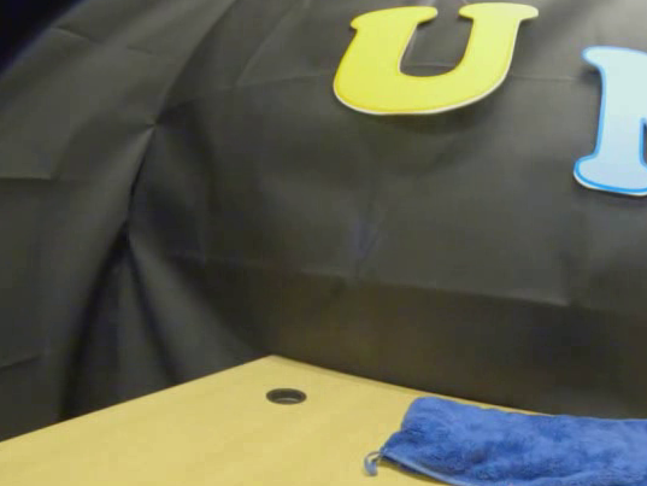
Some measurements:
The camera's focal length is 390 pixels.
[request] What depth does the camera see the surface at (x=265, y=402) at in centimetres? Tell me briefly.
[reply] Roughly 50.9 cm from the viewpoint.
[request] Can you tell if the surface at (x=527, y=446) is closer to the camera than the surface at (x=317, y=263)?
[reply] Yes
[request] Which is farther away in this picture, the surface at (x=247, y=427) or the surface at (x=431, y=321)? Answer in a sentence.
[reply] The surface at (x=431, y=321) lies farther out.
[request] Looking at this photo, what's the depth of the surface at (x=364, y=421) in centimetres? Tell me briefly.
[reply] Close to 45.7 cm.
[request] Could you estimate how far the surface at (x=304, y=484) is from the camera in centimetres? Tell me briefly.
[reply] 30.5 cm from the camera.
